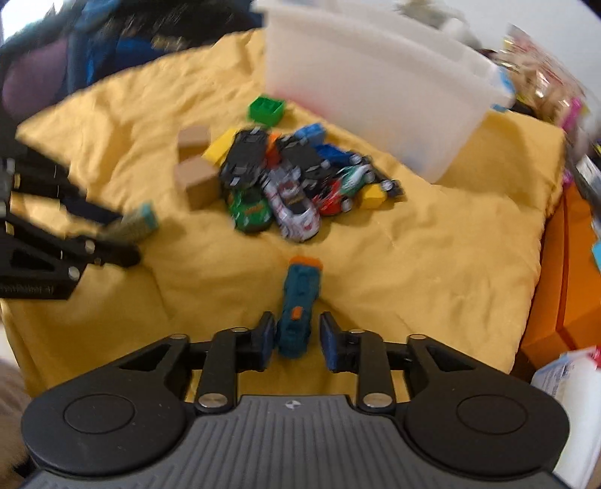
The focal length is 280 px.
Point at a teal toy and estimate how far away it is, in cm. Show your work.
Position in the image: (299, 301)
Endpoints: (282, 305), (312, 310)
Apparent size = √((312 − 282)² + (310 − 305)²) = 30 px
Real size ≈ 1.6 cm
Depth = focal length × real size ÷ apparent size = 280 × 1.6 ÷ 30 = 14.9 cm
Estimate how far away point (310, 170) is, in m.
0.218
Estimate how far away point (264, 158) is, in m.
0.223
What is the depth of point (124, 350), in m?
0.151
